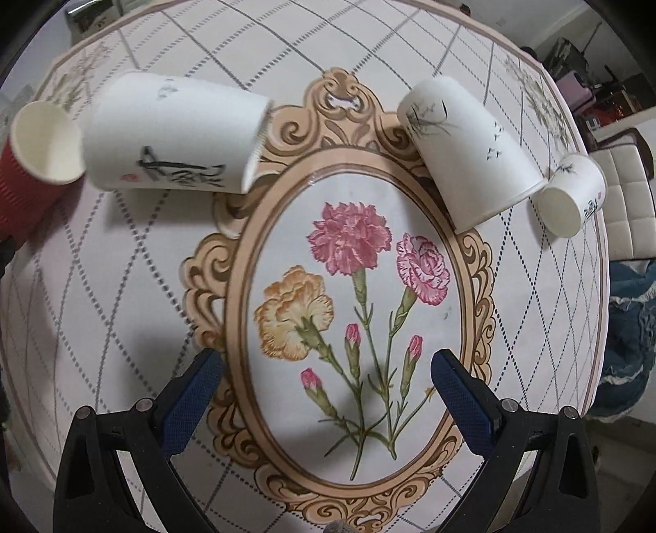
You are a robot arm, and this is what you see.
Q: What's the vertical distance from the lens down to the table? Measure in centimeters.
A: 14.4
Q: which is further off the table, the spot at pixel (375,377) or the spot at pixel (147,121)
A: spot at pixel (147,121)
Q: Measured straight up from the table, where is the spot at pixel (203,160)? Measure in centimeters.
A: 4.6
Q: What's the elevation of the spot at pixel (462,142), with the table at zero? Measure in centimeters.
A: 5.1
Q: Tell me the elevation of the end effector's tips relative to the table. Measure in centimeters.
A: 1.6
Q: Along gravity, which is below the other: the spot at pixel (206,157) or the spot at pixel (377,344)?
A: spot at pixel (377,344)
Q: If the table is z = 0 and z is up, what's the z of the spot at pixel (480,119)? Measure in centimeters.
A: 5.9
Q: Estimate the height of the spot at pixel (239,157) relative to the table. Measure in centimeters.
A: 4.5
